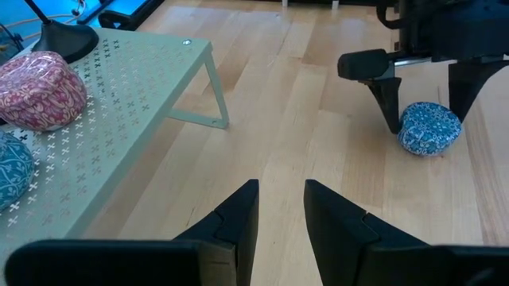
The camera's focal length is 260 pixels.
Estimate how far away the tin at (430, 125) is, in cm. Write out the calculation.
Real size ≈ 6.7 cm
Opposite edges: (425, 155), (435, 103)
Apparent size = sqrt((435 - 425)^2 + (155 - 103)^2) = 53 px
Distance = focal length * real size / apparent size = 260 * 6.7 / 53 = 32.9 cm
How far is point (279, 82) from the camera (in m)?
0.425
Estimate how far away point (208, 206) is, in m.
0.311
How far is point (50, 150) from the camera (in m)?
0.204
